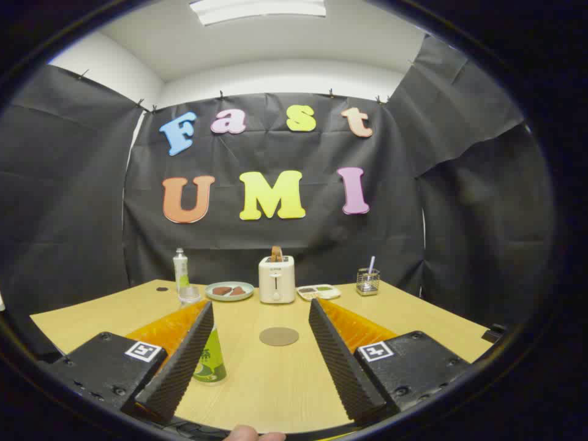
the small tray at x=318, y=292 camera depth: 27.4 inches
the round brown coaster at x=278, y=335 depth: 15.5 inches
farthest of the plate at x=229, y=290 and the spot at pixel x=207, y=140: The spot at pixel x=207, y=140
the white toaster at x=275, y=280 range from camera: 24.4 inches
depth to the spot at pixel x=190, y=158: 39.5 inches
